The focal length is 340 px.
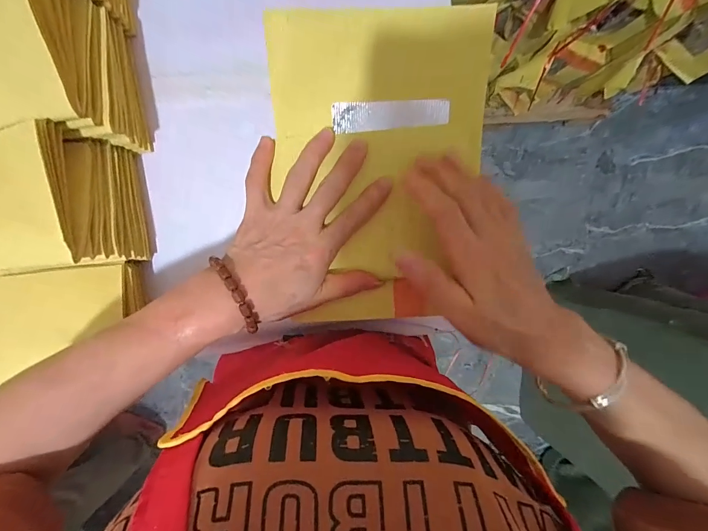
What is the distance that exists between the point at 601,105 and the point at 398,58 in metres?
1.29

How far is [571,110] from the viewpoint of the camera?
1224 mm

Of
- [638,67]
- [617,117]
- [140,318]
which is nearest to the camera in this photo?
[140,318]

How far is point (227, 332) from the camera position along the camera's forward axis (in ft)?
0.75

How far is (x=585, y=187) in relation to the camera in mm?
1379

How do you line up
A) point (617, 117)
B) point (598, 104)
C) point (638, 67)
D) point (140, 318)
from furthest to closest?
point (617, 117) → point (598, 104) → point (638, 67) → point (140, 318)

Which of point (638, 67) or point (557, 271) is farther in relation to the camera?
point (557, 271)

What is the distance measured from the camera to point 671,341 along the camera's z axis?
2.751ft

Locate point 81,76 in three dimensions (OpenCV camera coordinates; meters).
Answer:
(-0.229, -0.158, 0.277)

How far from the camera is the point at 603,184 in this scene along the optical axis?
4.600 ft

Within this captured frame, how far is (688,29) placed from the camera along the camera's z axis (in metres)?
0.79

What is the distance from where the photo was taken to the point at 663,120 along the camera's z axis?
1.41 metres

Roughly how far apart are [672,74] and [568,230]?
58.8 cm

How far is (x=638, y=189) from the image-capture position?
138.1 cm

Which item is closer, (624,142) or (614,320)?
(614,320)

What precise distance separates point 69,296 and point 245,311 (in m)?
0.33

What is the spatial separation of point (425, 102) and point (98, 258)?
1.037 ft

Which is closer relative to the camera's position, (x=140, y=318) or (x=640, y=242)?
(x=140, y=318)

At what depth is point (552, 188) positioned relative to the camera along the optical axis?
1.36m

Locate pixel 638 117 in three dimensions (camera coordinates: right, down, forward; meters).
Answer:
(1.047, -0.547, 1.323)

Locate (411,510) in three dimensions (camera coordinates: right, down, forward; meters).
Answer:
(0.024, 0.104, 0.142)

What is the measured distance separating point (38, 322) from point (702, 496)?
0.61 m

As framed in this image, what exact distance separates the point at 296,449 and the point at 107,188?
0.32m
